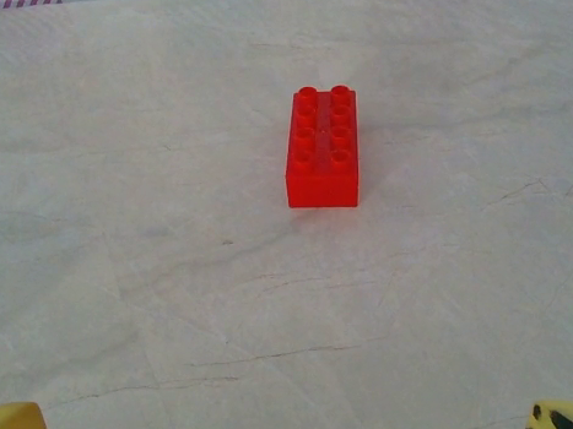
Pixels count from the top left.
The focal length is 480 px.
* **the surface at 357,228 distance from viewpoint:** 0.21 m
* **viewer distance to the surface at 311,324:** 0.18 m
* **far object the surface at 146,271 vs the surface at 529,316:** the surface at 146,271
